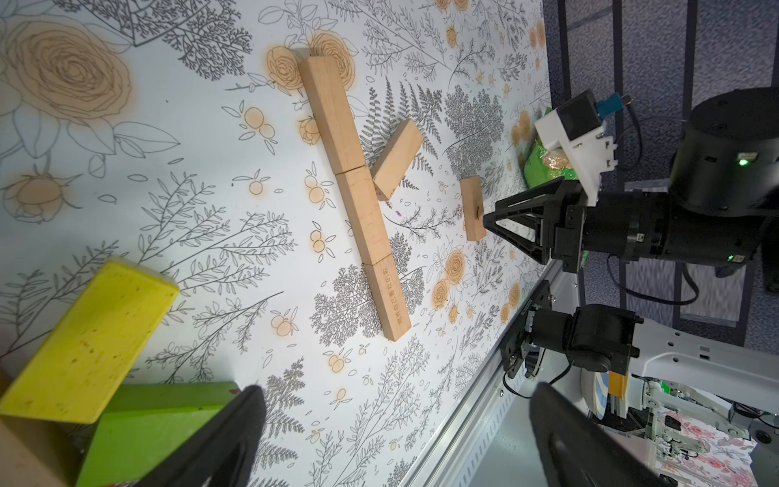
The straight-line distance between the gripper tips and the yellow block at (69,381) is 0.130 metres.
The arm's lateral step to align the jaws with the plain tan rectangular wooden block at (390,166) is 0.002 metres to the left.
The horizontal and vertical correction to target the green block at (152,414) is 0.112 metres to the left and 0.037 metres down.
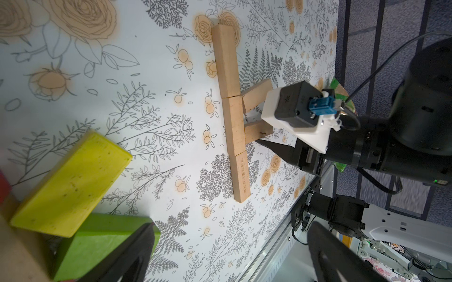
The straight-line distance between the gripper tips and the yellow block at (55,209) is 0.103 metres.
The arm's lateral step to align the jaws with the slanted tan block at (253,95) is 0.037 metres to the right.
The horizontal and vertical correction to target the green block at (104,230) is 0.090 metres to the left and 0.019 metres down.
